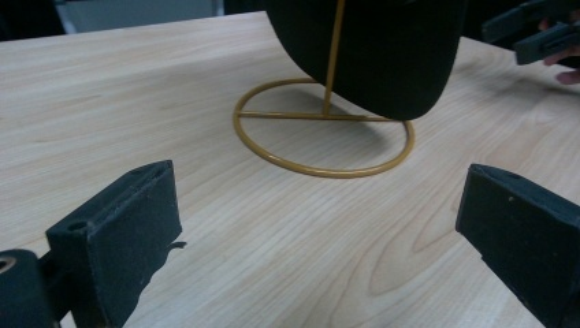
### Camera distance of the surface at column 96, row 40? No need to be exact.
385 mm

### How do the surface at column 389, row 63 and the surface at column 292, row 278 compare, which is closer to the camera?
The surface at column 292, row 278

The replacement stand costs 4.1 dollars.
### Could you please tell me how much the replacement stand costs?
The replacement stand costs 4.1 dollars.

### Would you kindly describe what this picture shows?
A dark, rounded object on a gold-coloured stand with a circular base rests on a light wood-grain table, with dark gripper fingers at the left and right edges.

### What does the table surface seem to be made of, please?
It seems to be made of light-coloured wood or a wood-look laminate.

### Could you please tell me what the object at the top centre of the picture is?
A dark, rounded object on a gold stand

